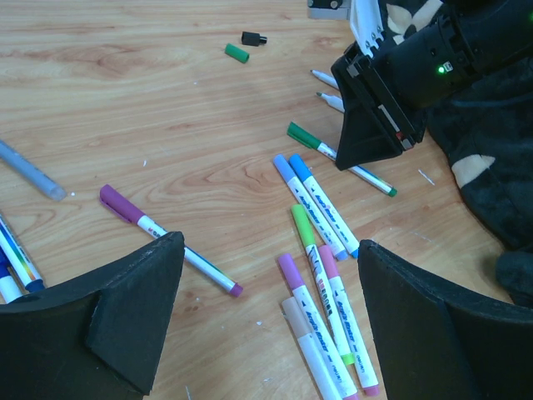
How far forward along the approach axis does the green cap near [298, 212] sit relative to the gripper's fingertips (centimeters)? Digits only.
10.9

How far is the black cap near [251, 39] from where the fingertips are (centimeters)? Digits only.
36.6

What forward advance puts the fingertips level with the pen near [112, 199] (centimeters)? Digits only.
8.6

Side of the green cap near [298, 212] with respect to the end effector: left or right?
right

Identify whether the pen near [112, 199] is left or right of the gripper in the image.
left

